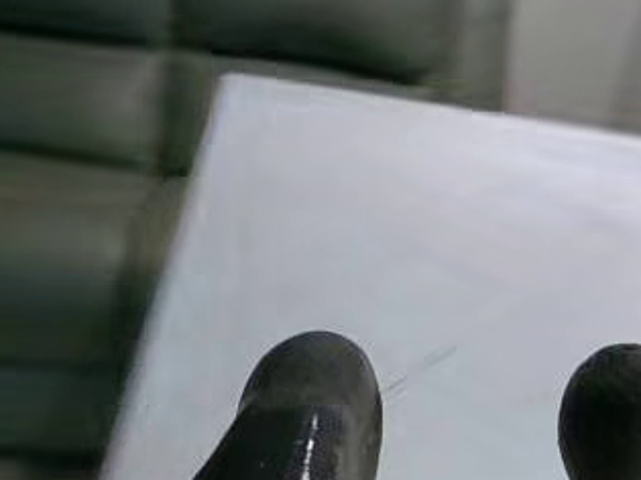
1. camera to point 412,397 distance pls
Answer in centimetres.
The camera is 31.0 cm from point 412,397.
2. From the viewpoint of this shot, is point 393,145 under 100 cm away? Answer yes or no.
yes
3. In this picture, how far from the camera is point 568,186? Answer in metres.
That's 0.700 m.
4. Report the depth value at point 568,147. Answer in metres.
0.832 m from the camera.
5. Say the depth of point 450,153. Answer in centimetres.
74.4 cm.
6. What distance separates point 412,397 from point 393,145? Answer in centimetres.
That's roughly 44.7 cm.
